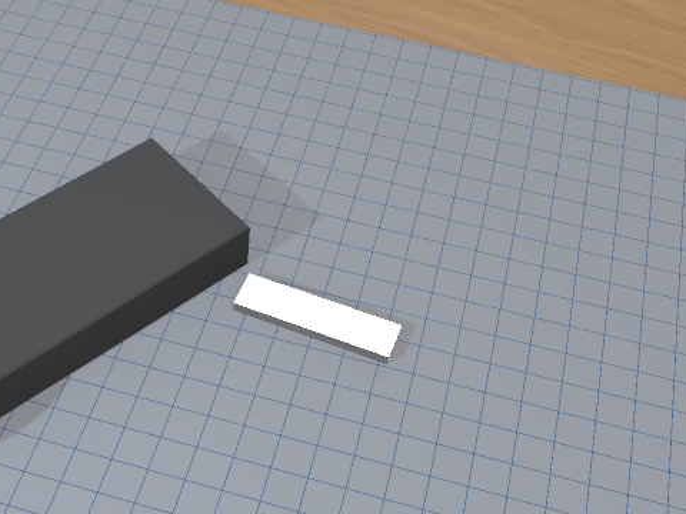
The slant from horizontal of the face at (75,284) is 0 deg.
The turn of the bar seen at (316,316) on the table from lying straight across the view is 19 deg.
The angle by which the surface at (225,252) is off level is 89 deg.
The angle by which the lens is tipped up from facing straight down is 40 deg.
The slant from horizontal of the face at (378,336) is 0 deg.
